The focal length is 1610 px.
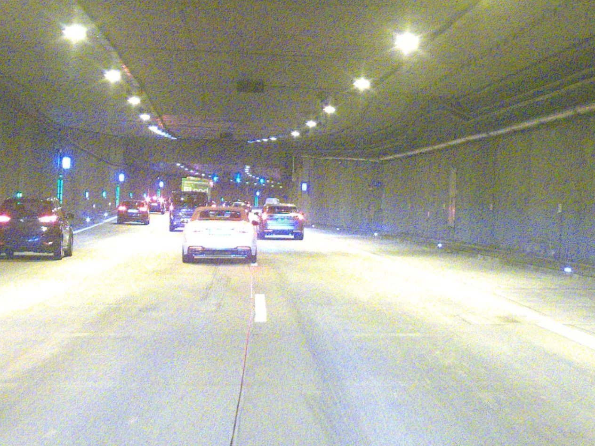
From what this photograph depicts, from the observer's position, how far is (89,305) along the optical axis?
75.6 ft

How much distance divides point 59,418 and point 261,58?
29566 millimetres

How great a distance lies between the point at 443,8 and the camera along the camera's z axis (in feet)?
93.8

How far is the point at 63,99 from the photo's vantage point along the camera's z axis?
2572 inches

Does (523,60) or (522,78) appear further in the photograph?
(522,78)

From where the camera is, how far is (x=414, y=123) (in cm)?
7055

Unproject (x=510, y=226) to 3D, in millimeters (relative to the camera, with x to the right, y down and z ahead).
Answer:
(6374, 89, 48246)

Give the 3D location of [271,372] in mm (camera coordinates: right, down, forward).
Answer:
(-224, 1311, 14220)

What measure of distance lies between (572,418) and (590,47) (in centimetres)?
2283

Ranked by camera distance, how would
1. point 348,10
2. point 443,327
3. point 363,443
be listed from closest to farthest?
point 363,443
point 443,327
point 348,10

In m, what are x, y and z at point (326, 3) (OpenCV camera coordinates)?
(0.52, -3.89, 28.84)

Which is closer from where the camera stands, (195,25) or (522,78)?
(195,25)

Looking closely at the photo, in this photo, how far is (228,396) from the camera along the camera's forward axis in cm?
1253

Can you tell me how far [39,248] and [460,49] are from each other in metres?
11.6

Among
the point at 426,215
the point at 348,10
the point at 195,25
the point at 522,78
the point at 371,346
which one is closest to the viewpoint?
the point at 371,346

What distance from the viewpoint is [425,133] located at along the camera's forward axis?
66.0 m

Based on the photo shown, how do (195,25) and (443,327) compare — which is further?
(195,25)

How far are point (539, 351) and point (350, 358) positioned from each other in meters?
2.09

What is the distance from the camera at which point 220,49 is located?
38.3 meters

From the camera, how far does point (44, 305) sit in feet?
75.6

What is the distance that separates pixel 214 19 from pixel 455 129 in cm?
2969

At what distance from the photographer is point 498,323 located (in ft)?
65.0

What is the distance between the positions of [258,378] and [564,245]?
88.5ft
